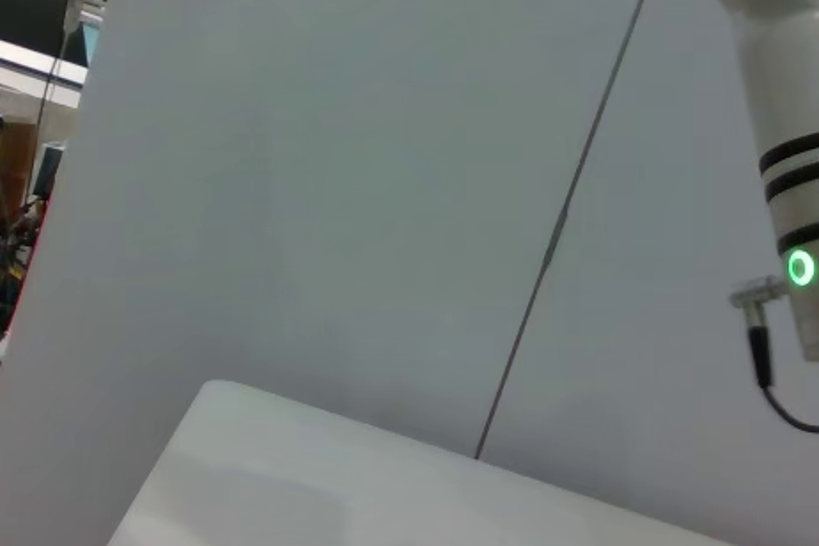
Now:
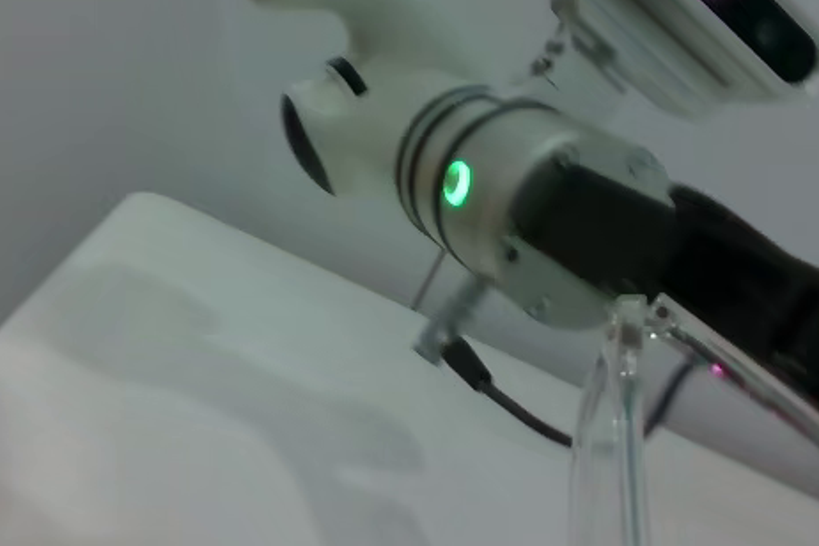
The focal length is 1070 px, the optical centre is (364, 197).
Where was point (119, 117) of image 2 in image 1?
[184, 316]
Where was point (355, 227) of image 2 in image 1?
[411, 391]
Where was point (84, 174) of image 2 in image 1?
[155, 373]
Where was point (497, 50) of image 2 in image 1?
[520, 212]
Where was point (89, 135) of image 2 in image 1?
[158, 336]
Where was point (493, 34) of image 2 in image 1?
[515, 198]
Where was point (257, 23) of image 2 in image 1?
[304, 215]
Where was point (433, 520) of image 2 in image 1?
out of view
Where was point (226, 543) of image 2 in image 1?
out of view
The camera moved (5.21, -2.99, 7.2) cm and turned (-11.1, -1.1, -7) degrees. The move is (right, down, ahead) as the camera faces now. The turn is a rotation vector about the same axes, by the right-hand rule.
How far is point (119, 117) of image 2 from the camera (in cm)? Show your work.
In image 1: (184, 316)
Lens distortion: small
Without the rotation = (184, 316) rotated by (11.1, 1.1, 7) degrees = (205, 87)
Shift in x = 205 − 119 = 86 px
Pixels from centre = 205 − 364 = -159 px
Depth = (focal length × move right − pixels from centre × move ahead) / shift = (1070 × 5.21 − (-159) × 7.2) / 86 = (5574.7 − (-1144.8)) / 86 = 6719.5 / 86 = 78.1 cm
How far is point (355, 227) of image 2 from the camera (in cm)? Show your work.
In image 1: (411, 391)
Lens distortion: small
Without the rotation = (411, 391) rotated by (11.1, 1.1, 7) degrees = (420, 188)
Shift in x = 420 − 355 = 65 px
Pixels from centre = 420 − 364 = 56 px
Depth = (focal length × move right − pixels from centre × move ahead) / shift = (1070 × 5.21 − 56 × 7.2) / 65 = (5574.7 − 403.2) / 65 = 5171.5 / 65 = 79.6 cm
